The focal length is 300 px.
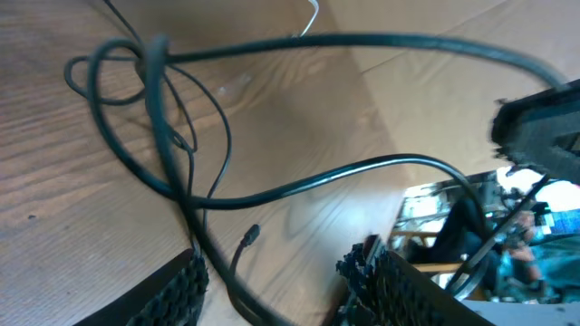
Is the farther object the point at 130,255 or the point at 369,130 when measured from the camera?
the point at 369,130

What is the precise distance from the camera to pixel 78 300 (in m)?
0.27

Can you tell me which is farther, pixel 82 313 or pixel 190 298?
pixel 82 313

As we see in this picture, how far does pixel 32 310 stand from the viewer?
0.809 feet

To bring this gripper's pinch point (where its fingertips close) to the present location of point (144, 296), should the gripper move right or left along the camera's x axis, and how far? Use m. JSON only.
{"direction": "left", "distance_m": 0.031}

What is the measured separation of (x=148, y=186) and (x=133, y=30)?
20.8 centimetres

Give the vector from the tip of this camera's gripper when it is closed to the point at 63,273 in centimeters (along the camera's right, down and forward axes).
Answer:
(-20.9, 6.8, 17.2)

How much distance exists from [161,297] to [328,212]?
0.53 metres

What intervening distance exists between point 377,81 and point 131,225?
0.76 m

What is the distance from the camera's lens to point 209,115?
1.427ft

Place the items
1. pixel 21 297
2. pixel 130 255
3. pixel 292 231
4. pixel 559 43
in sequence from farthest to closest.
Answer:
pixel 559 43, pixel 292 231, pixel 130 255, pixel 21 297

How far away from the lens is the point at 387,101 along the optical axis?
34.52 inches

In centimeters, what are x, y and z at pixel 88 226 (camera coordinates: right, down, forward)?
(-20.3, 6.3, 29.0)

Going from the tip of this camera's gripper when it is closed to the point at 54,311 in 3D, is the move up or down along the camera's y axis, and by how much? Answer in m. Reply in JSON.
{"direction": "down", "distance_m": 0.096}

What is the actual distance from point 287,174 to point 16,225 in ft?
1.18

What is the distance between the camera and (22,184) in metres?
0.26

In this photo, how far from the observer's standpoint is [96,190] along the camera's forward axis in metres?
0.30

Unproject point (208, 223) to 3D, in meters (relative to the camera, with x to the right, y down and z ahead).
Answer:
(-0.111, 0.079, 0.390)

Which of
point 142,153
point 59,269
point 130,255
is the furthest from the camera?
point 142,153

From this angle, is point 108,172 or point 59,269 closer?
point 59,269

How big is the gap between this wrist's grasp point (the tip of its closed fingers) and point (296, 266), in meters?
0.41

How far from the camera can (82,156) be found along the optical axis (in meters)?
0.30

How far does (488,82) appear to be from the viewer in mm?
719

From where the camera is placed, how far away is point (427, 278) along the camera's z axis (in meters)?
0.08

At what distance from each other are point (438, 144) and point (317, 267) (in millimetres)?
561

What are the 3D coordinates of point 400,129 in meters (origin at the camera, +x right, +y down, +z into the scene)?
(0.329, -0.102, 0.897)
